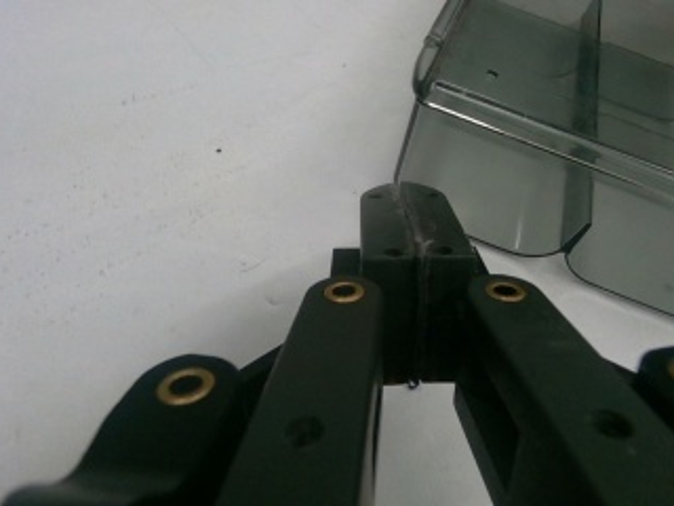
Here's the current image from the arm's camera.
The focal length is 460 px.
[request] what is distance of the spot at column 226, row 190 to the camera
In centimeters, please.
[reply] 15.4
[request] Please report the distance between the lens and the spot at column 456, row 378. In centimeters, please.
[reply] 8.4
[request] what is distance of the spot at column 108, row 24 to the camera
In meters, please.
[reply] 0.197
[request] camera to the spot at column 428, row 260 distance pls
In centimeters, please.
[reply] 8.2
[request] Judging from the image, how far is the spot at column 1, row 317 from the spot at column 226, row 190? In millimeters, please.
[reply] 69
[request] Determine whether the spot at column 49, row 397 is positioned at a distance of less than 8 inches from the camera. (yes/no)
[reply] yes
